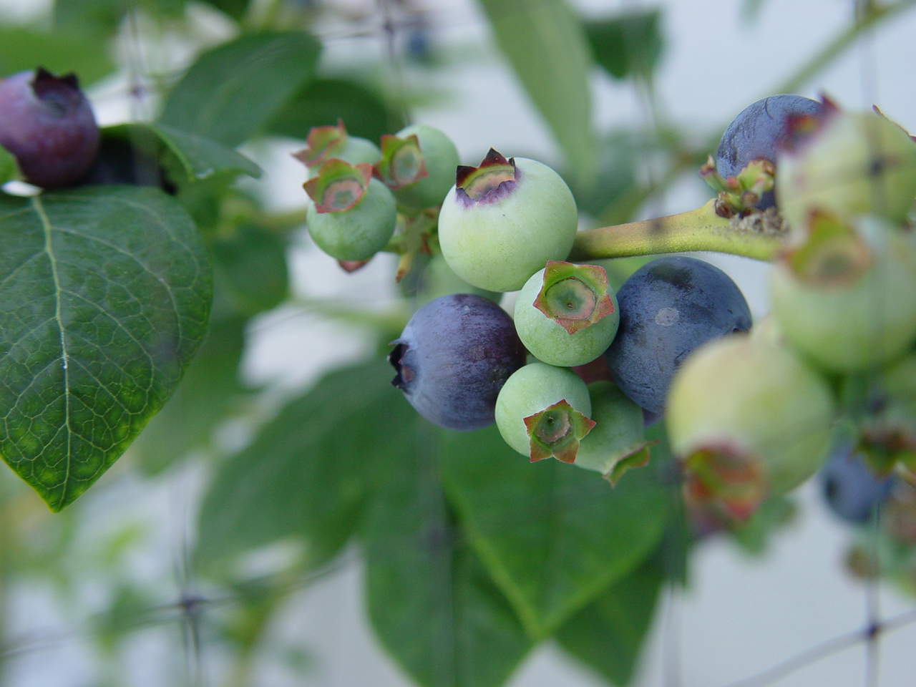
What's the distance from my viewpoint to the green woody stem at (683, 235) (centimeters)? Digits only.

9.9

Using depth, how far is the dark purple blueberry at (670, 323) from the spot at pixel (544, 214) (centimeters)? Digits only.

1.6

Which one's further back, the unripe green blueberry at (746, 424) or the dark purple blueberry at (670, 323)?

dark purple blueberry

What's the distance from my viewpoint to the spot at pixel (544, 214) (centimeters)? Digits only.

10.1

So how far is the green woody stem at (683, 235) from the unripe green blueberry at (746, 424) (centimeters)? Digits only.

2.7

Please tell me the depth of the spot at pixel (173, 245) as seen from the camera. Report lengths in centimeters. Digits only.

13.1

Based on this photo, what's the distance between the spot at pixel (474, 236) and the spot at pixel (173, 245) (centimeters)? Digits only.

4.6

